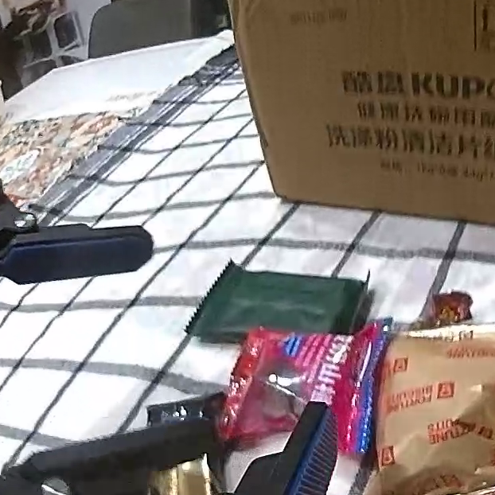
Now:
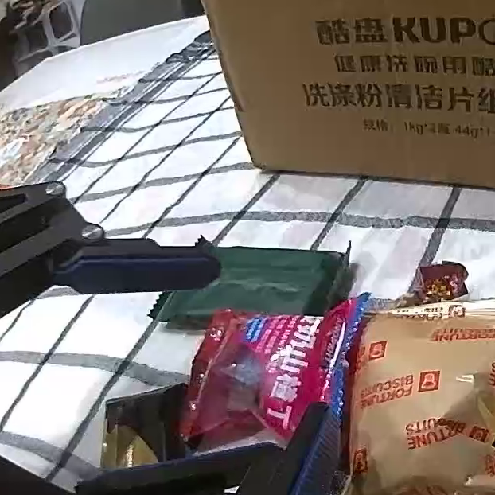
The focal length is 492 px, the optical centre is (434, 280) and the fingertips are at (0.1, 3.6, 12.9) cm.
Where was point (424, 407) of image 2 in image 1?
[441, 411]
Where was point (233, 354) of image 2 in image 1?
[272, 367]
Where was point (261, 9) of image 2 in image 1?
[291, 56]
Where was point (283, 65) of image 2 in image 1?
[310, 108]
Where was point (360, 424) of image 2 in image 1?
[387, 426]
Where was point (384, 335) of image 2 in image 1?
[406, 352]
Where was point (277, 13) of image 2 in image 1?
[306, 62]
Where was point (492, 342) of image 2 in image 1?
out of view
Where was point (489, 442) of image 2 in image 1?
[494, 440]
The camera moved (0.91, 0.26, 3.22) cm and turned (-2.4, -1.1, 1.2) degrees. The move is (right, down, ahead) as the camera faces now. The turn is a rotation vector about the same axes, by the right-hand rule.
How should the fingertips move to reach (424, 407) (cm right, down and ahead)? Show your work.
Same point in image 1: (441, 411)
Lens distortion: small
Without the rotation = (441, 411) rotated by (2.4, 1.1, -1.2) degrees = (453, 389)
Parallax in x = 453 - 424 = 29 px
Pixels from centre = 453 - 434 = 19 px
Depth = (focal length · move right - pixels from centre · move ahead) / parallax = (492 · 0.91 - 19 · 3.22) / 29 = (447.72 - 61.18) / 29 = 386.54 / 29 = 13.3 cm
Right of the camera = (x - centre x) · depth / focal length = (424 - 434) · 13.3 / 492 = -0.3 cm
Down from the camera = (y - centre y) · depth / focal length = (407 - 280) · 13.3 / 492 = 3.4 cm
From the fingertips = (right, down, depth) - fingertips = (-0.3, 3.4, 13.3) - (0.1, 3.6, 12.9) = (-0.4, -0.2, 0.4) cm
Would the fingertips close on that exact spot? yes
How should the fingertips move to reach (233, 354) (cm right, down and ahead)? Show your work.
Same point in image 1: (272, 367)
Lens distortion: too large to triangulate
Depth ≈ 16.3 cm
Right of the camera ≈ -7.2 cm
Down from the camera ≈ 2.6 cm
From the fingertips = (right, down, depth) - fingertips = (-7.2, 2.6, 16.3) - (0.1, 3.6, 12.9) = (-7.3, -1.0, 3.4) cm
Would the fingertips close on that exact spot? no
